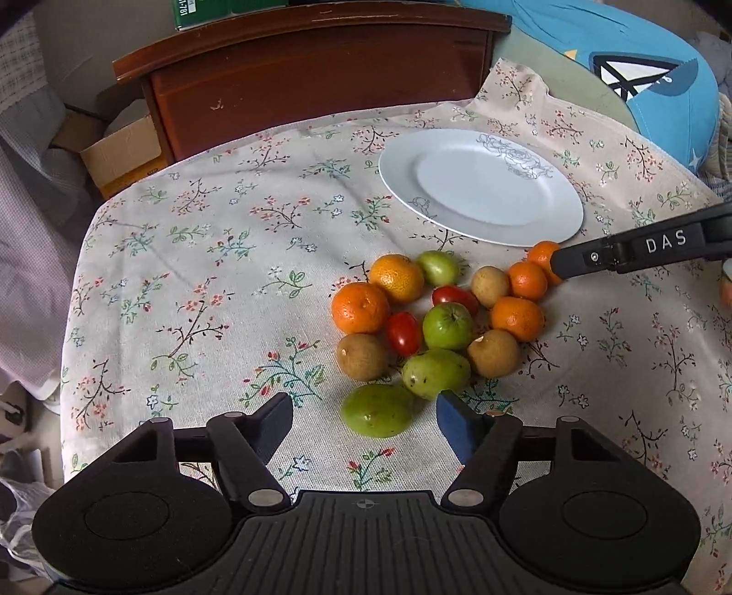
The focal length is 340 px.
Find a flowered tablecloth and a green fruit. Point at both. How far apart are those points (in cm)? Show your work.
Flowered tablecloth: pixel (206, 274), depth ≈ 24.2 cm
Green fruit: pixel (377, 410), depth ≈ 16.0 cm
Offset across the image ≈ 15.1 cm
Depth offset = 24.2 − 16.0 = 8.2 cm
Total distance = √(offset across the image² + depth offset²) = √(15.1² + 8.2²) = 17.2 cm
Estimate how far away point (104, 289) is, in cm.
23.2
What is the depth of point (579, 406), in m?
0.174
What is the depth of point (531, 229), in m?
0.257
